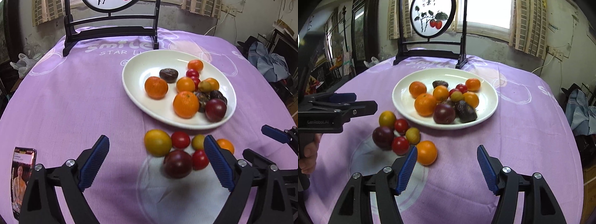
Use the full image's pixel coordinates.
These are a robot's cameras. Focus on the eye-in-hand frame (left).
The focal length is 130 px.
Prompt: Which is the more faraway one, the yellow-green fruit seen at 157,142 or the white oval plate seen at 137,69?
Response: The white oval plate.

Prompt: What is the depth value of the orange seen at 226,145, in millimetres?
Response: 165 millimeters.

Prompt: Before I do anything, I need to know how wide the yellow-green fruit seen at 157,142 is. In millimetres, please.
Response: 38 millimeters.

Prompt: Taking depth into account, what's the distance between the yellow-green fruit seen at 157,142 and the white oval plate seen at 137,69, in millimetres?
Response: 185 millimeters.

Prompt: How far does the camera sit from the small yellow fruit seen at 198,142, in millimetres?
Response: 177 millimeters.

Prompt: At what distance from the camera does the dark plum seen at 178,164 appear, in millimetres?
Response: 141 millimeters.

